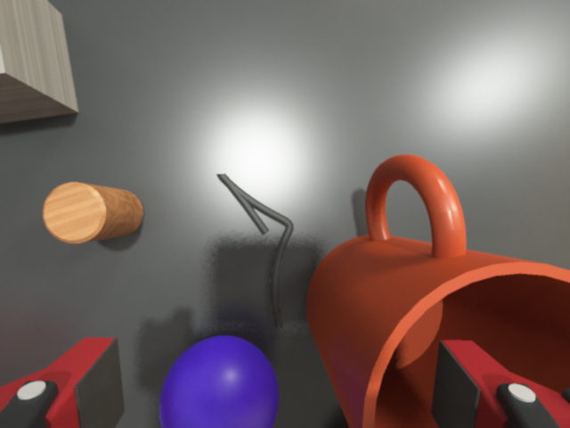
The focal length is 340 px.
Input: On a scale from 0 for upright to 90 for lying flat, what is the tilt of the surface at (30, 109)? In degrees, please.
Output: 0
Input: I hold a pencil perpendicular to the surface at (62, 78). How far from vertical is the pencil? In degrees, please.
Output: 90
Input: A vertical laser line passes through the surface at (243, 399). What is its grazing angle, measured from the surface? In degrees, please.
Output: 53
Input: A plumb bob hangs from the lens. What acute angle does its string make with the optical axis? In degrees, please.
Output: 4
